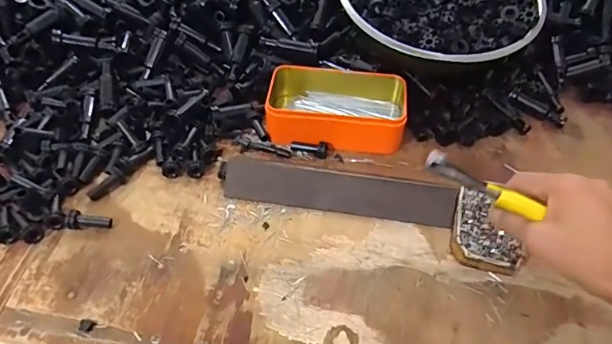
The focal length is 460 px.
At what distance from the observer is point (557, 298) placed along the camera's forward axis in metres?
0.393

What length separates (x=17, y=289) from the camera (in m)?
0.389

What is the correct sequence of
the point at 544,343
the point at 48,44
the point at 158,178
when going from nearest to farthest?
the point at 544,343 → the point at 158,178 → the point at 48,44

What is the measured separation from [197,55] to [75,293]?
29.4 centimetres

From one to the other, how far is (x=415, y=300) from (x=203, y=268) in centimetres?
18.5

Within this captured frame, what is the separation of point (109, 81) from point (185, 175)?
15.1 cm

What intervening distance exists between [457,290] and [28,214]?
1.284ft

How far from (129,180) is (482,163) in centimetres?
35.9

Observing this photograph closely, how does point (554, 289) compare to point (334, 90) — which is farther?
point (334, 90)

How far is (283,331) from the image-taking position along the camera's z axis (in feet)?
1.227

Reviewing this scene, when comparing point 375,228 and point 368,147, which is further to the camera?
point 368,147

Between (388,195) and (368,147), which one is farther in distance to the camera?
(368,147)

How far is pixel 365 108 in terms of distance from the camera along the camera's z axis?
0.526 meters

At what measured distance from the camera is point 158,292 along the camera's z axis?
1.287 feet

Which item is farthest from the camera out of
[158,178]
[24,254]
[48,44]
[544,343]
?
[48,44]

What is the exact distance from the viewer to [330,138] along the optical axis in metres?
0.487

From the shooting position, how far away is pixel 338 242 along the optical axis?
0.426 m

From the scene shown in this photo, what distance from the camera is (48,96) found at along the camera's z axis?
50.4 centimetres

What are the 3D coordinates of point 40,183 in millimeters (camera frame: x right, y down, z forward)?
(-252, 11, 440)

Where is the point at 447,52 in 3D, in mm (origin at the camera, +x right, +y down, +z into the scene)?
(142, -120, 467)

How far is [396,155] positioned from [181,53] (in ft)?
0.898

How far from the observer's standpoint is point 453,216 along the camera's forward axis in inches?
16.95

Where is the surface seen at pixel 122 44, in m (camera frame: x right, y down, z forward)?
(-0.218, -0.151, 0.553)
